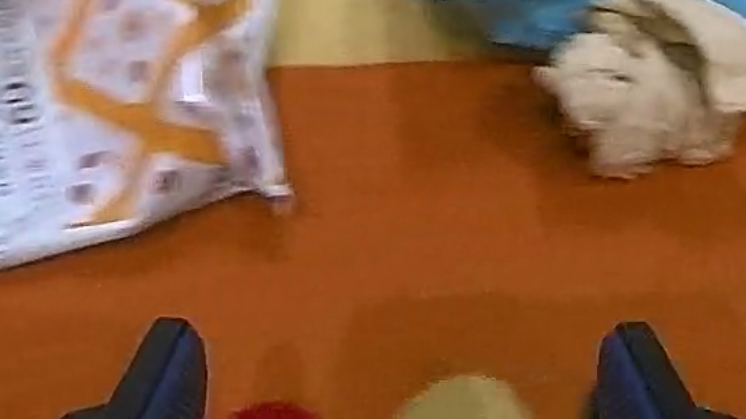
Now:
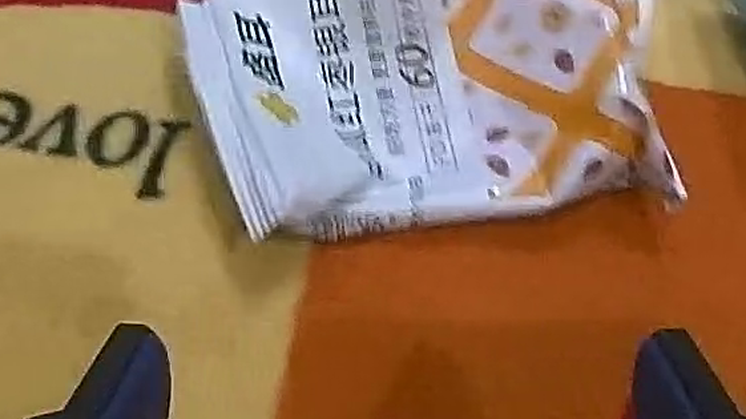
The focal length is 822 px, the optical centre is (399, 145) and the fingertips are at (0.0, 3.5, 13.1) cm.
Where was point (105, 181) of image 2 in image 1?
out of view
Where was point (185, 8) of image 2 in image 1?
out of view
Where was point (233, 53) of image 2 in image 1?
out of view
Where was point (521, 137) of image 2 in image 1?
[111, 159]
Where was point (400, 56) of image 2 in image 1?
[6, 96]
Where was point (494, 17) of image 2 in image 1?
[85, 39]
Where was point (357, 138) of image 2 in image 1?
out of view
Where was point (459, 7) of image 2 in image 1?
[57, 35]
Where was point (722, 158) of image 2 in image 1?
[389, 137]
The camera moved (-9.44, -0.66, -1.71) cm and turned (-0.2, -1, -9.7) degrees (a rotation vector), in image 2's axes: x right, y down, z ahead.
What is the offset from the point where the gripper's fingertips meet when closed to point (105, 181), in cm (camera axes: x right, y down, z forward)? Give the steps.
Match in image 1: out of view, so can't triangulate
Estimated depth ≈ 18.8 cm
Right of the camera ≈ -7.0 cm
Down from the camera ≈ 0.9 cm
From the fingertips = (right, down, depth) − fingertips = (-7.0, 0.9, 18.8) − (0.0, 3.5, 13.1) = (-7.0, -2.6, 5.7) cm
If I closed now, would that point be between the fingertips? no
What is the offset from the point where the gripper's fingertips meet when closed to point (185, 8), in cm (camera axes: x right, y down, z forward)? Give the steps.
Match in image 1: out of view, so can't triangulate
Estimated depth ≈ 20.7 cm
Right of the camera ≈ -5.6 cm
Down from the camera ≈ -3.6 cm
From the fingertips = (right, down, depth) − fingertips = (-5.6, -3.6, 20.7) − (0.0, 3.5, 13.1) = (-5.6, -7.1, 7.6) cm
If I closed now, would that point be between the fingertips? no
